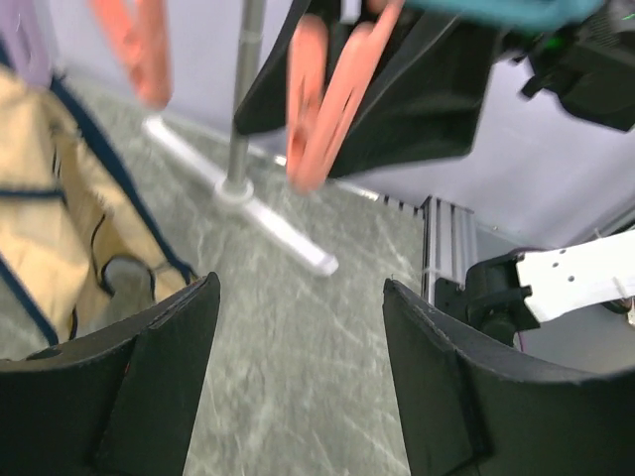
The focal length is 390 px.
The surface at 190,127 — depth, in mm? No need to be exact.
658 millimetres
From the camera's point of view, is the surface at 226,368 more than 800 millimetres away? Return a boolean.
false
Say how far the surface at 317,126 is from the surface at 195,323. (Unit: mm) No need to be exact.
79 millimetres
Estimate the camera's range to the surface at 195,323. (Unit: mm) No need to be exact.
122 millimetres
